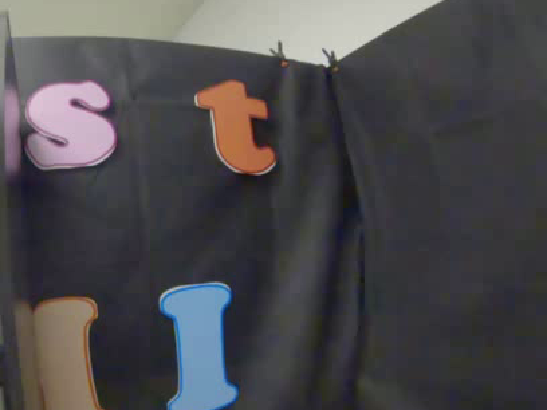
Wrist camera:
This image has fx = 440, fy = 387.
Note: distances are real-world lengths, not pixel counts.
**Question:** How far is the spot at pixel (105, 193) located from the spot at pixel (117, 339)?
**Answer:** 33 centimetres

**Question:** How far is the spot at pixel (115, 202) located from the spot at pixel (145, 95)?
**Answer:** 30 centimetres

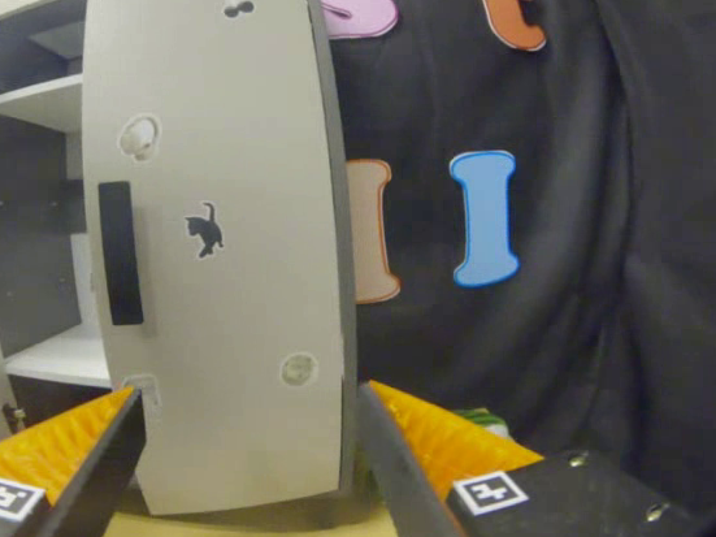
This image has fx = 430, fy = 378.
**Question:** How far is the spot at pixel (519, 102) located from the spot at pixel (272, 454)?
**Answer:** 88 centimetres

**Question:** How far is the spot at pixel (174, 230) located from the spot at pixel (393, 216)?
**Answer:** 52 centimetres

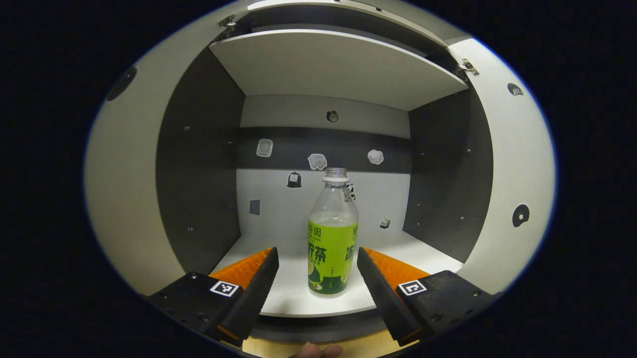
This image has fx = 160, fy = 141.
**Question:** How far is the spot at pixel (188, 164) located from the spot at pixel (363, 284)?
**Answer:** 34 centimetres

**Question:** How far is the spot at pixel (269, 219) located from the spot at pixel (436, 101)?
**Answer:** 55 centimetres

